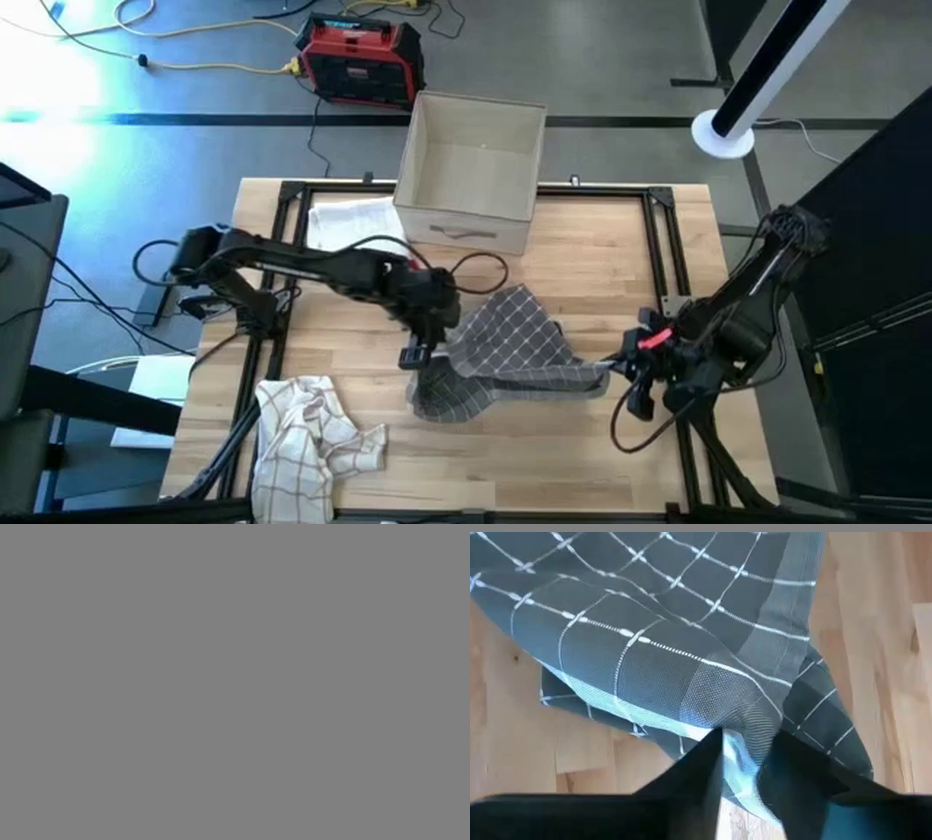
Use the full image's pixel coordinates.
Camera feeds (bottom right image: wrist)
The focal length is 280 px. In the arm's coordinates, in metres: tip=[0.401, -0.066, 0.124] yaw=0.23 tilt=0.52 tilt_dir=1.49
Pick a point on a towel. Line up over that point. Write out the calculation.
Towel: pixel (742, 742)
Where the gripper would land: (748, 736)
Gap right in the image: about -0.004 m
Gap up in the image: about -0.001 m
Image right, in the arm's axes = (cos(yaw), sin(yaw)) = (cos(0.23), sin(0.23)) = (0.974, 0.228)
Image up, in the arm's axes = (-sin(yaw), cos(yaw)) = (-0.228, 0.974)
Move = gap right * image right + gap up * image up = -0.004 * (0.974, 0.228) + (-0.001) * (-0.228, 0.974) = (-0.004, -0.002) m
Target = tip + move = (0.401, -0.066) + (-0.004, -0.002) = (0.397, -0.068) m
Length of the move = sqrt((-0.004)^2 + (-0.002)^2) = 0.004 m
Lined up before the move (within 0.02 m)? 0.004 < 0.02, so yes
